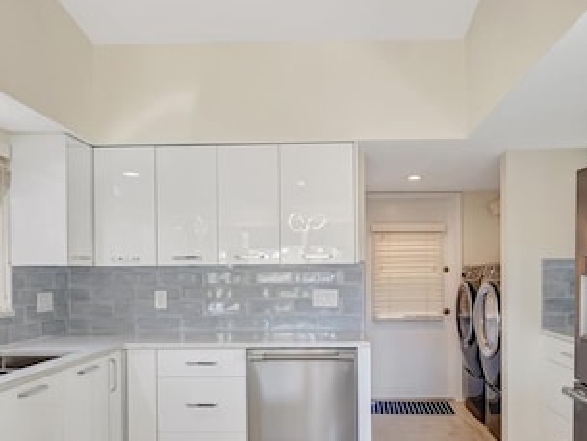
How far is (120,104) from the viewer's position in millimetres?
3399

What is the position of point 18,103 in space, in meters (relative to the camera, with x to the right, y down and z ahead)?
(-1.26, -0.52, 2.60)

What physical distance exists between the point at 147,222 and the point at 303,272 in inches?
40.9

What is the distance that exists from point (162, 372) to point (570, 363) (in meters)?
2.36

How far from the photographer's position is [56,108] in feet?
9.64

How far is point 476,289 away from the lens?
429 centimetres

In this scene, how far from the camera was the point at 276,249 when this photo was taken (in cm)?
321

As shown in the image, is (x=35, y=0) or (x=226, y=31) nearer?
(x=35, y=0)

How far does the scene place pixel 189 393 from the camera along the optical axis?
2915 mm

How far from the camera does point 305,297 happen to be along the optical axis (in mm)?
3503

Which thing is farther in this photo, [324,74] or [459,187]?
[459,187]

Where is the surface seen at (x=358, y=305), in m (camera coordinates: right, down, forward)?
(0.45, 0.58, 3.46)

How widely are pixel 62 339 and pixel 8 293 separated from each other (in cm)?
40

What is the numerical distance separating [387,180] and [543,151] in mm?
1348

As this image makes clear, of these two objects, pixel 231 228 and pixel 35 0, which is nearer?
pixel 35 0

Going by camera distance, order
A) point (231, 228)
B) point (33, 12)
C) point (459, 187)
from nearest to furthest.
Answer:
point (33, 12), point (231, 228), point (459, 187)

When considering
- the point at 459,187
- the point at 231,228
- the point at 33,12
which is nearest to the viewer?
the point at 33,12

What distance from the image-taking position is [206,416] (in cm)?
289

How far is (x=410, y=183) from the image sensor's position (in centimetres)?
478

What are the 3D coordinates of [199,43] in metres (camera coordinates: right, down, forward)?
(-0.56, -1.05, 3.40)

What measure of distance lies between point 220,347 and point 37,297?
1215 mm

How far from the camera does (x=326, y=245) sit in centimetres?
319

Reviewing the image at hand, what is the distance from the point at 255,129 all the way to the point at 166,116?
1.80 feet
